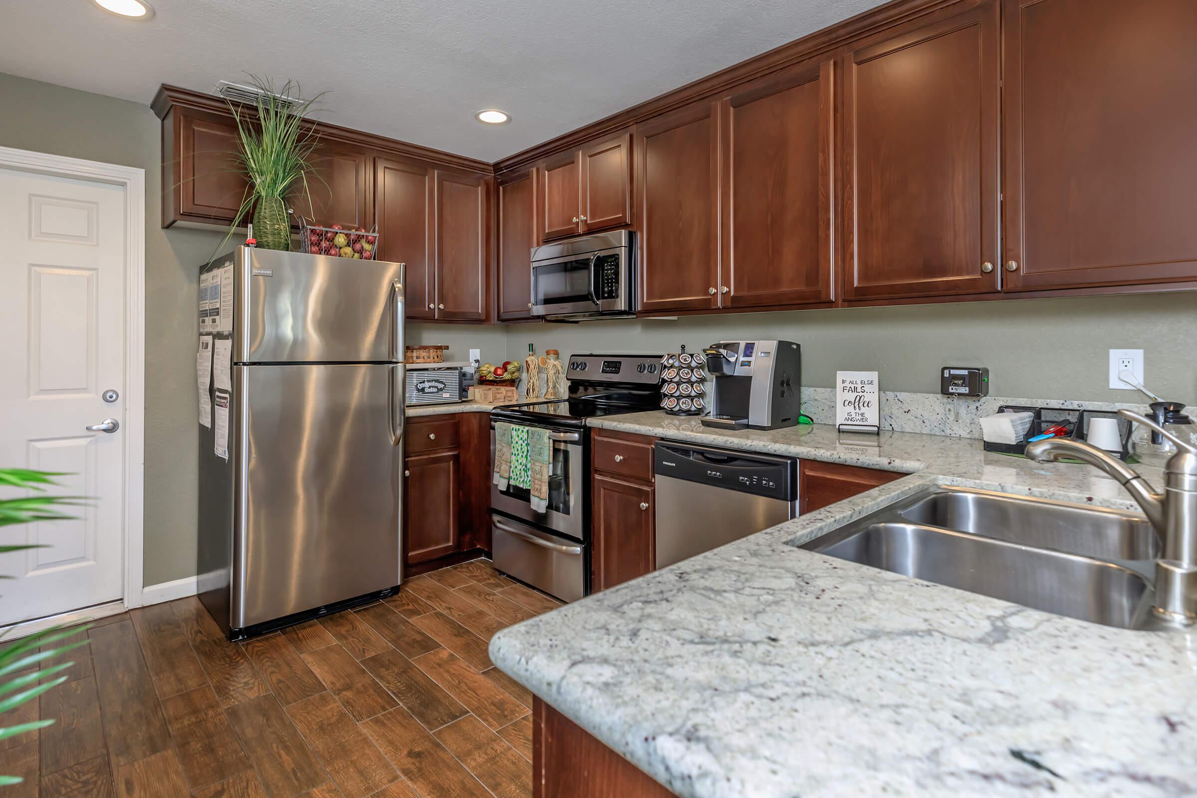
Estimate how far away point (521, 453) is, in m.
3.105
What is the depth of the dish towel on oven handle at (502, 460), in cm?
323.2
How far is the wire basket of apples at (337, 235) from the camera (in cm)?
295.7
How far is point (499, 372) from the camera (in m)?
3.914
